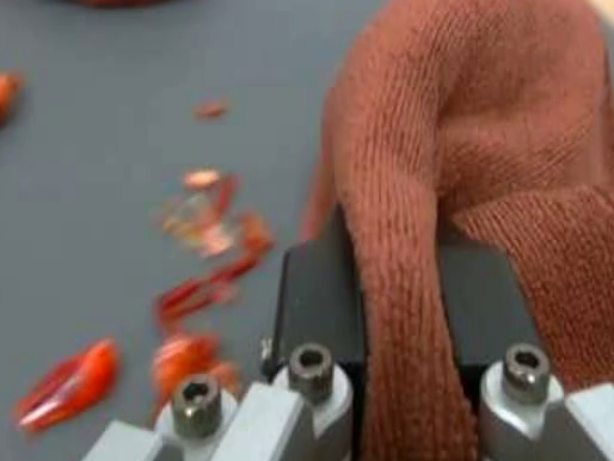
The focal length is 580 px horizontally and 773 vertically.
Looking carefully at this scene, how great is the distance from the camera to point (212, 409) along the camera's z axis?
9.0 centimetres

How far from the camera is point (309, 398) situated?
3.57 inches

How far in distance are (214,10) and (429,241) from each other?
0.168 metres

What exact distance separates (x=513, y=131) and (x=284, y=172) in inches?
3.17

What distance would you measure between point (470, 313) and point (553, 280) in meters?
0.037

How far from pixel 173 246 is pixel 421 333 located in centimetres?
9.2

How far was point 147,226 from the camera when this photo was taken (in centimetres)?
17.1

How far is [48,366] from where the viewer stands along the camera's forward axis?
0.465 feet

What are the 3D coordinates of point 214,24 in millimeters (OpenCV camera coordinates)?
(-38, -63, 239)

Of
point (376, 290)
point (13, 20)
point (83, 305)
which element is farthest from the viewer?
point (13, 20)

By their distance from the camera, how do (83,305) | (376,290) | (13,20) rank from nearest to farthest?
(376,290) < (83,305) < (13,20)

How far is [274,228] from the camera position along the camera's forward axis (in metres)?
0.178

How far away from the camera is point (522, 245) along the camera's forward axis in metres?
0.130

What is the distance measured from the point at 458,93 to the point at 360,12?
0.490 feet

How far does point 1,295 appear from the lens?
0.150 m

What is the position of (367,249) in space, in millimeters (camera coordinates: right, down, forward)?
(11, 2, 104)

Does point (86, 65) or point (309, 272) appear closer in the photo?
point (309, 272)

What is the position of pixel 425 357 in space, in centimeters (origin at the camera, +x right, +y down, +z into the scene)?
(1.9, 1.5, 9.4)

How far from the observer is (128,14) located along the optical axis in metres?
0.231

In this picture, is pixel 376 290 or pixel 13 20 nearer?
pixel 376 290

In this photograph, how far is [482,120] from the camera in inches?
5.26

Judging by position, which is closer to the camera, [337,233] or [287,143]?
[337,233]
